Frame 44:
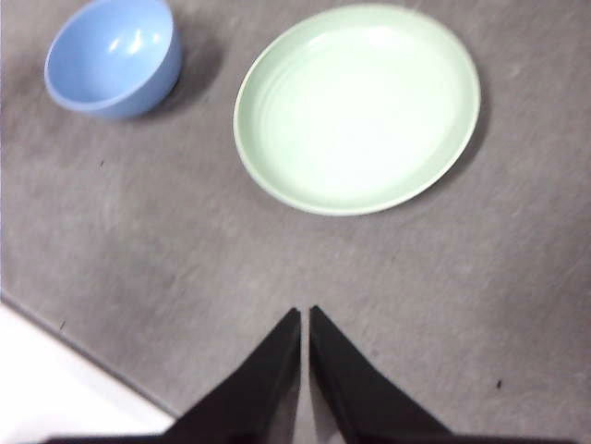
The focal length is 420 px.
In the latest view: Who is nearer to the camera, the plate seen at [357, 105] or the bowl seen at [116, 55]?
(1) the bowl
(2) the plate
(2)
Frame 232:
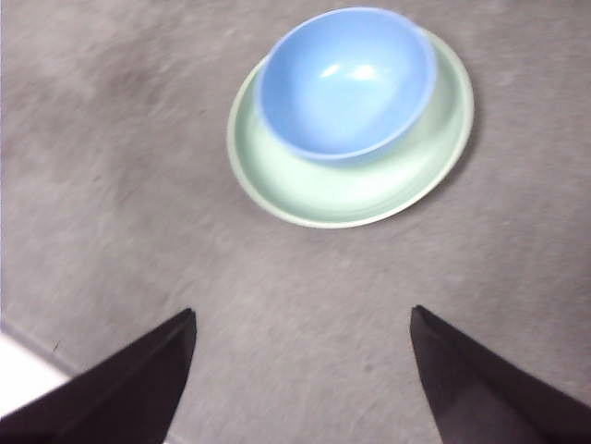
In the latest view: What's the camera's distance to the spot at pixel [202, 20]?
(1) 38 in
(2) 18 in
(2)
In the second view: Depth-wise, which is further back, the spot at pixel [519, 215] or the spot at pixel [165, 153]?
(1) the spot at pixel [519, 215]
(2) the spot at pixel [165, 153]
(2)
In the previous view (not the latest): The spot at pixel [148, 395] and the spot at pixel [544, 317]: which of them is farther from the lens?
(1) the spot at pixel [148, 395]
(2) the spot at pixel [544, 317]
(1)
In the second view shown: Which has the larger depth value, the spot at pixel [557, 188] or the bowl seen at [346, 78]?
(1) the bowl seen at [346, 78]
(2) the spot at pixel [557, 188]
(1)
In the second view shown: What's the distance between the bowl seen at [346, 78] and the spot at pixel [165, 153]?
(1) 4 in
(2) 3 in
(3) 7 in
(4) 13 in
(3)
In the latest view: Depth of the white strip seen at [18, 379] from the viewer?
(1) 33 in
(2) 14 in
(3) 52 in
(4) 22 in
(2)
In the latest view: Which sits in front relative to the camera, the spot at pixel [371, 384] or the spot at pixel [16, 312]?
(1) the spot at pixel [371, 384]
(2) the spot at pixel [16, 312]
(1)
